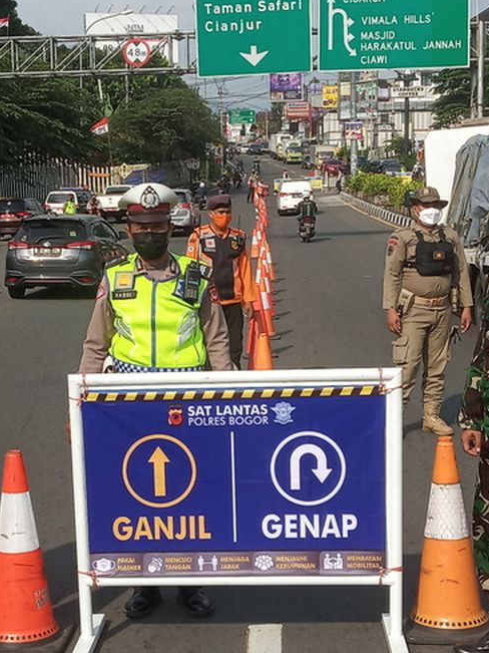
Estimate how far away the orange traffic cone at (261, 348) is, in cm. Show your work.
Endpoints: (259, 333), (262, 370)
True span ~ 29.2 cm
Span in pixels = sqrt((262 - 259)**2 + (370 - 333)**2) = 37 px
Focal length ~ 1250 px
Distance from the camera = focal length * true span / span in pixels = 1250 * 29.2 / 37 = 986.5 cm
